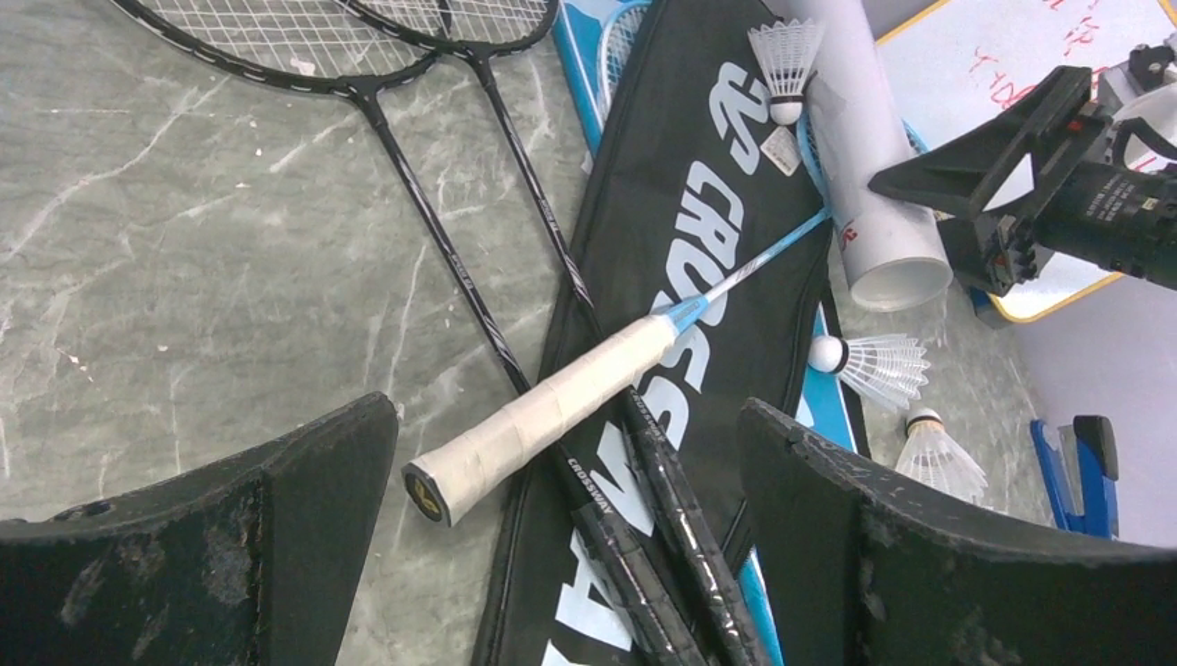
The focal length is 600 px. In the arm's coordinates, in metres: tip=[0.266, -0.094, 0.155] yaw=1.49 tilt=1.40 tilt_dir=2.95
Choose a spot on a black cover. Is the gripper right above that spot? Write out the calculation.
Black cover: at (689, 128)
Where the gripper would land: (416, 487)
Gap right in the picture ≈ 0.165 m
Gap up in the picture ≈ 0.289 m
Picture right, in the arm's axes = (cos(yaw), sin(yaw)) = (cos(1.49), sin(1.49)) = (0.081, 0.997)
Picture up, in the arm's axes = (-sin(yaw), cos(yaw)) = (-0.997, 0.081)
Move = gap right × picture right + gap up × picture up = 0.165 × (0.081, 0.997) + 0.289 × (-0.997, 0.081) = (-0.275, 0.188) m
Target = tip + move = (0.266, -0.094) + (-0.275, 0.188) = (-0.009, 0.094) m
Distance to move = √((-0.275)² + 0.188²) = 0.333 m
Lined up (within 0.02 m)? 0.333 ≥ 0.02, so no
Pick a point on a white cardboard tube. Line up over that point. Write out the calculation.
White cardboard tube: at (888, 236)
Where the gripper would land: (416, 487)
Gap right in the picture ≈ 0.276 m
Gap up in the picture ≈ 0.196 m
Picture right, in the arm's axes = (cos(yaw), sin(yaw)) = (cos(1.49), sin(1.49)) = (0.081, 0.997)
Picture up, in the arm's axes = (-sin(yaw), cos(yaw)) = (-0.997, 0.081)
Move = gap right × picture right + gap up × picture up = 0.276 × (0.081, 0.997) + 0.196 × (-0.997, 0.081) = (-0.173, 0.291) m
Target = tip + move = (0.266, -0.094) + (-0.173, 0.291) = (0.093, 0.197) m
Distance to move = √((-0.173)² + 0.291²) = 0.339 m
Lined up before moving (within 0.02 m)? 0.339 ≥ 0.02, so no
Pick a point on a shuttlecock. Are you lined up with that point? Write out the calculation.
Shuttlecock: at (876, 364)
Where the gripper would land: (416, 487)
Gap right in the picture ≈ 0.314 m
Gap up in the picture ≈ 0.131 m
Picture right, in the arm's axes = (cos(yaw), sin(yaw)) = (cos(1.49), sin(1.49)) = (0.081, 0.997)
Picture up, in the arm's axes = (-sin(yaw), cos(yaw)) = (-0.997, 0.081)
Move = gap right × picture right + gap up × picture up = 0.314 × (0.081, 0.997) + 0.131 × (-0.997, 0.081) = (-0.105, 0.324) m
Target = tip + move = (0.266, -0.094) + (-0.105, 0.324) = (0.161, 0.230) m
Distance to move = √((-0.105)² + 0.324²) = 0.341 m
Lined up (within 0.02 m)? 0.341 ≥ 0.02, so no
